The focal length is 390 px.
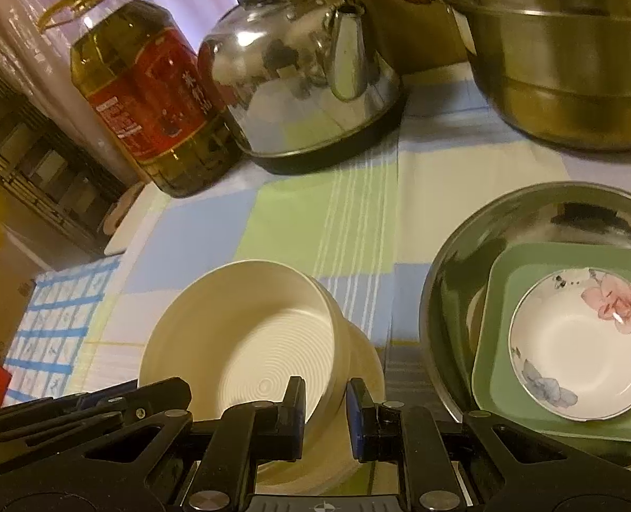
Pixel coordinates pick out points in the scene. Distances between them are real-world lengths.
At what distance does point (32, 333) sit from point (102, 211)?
1088 mm

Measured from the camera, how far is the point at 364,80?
1.200 feet

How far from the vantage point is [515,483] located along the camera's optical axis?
5.4 centimetres

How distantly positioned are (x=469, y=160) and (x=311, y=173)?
18.3 centimetres

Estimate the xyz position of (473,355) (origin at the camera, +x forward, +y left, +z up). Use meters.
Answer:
(0.232, -0.102, -0.062)

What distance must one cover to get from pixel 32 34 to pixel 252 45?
1785mm

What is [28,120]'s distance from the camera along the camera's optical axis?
5.551 feet

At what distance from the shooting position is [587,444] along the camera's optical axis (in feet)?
0.524

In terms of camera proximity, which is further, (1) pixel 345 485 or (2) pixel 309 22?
(2) pixel 309 22

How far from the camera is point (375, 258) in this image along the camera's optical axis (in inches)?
13.39

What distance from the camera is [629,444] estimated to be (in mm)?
145

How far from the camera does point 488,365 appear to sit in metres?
0.226

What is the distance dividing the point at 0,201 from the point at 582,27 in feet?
7.107

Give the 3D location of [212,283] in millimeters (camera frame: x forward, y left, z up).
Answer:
(201, 54, -14)

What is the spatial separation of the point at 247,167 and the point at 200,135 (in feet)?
0.261

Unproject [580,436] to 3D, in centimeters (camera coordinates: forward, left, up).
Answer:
(16.5, -14.8, -9.7)

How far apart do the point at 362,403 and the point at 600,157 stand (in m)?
0.347

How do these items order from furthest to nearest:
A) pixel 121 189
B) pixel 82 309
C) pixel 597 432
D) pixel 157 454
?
pixel 121 189
pixel 82 309
pixel 597 432
pixel 157 454

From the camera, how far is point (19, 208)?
5.177 feet

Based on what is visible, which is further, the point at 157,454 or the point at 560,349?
the point at 560,349

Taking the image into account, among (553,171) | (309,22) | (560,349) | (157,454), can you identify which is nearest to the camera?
(157,454)

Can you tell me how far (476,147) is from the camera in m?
0.371

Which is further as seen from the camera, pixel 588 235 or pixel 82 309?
pixel 82 309
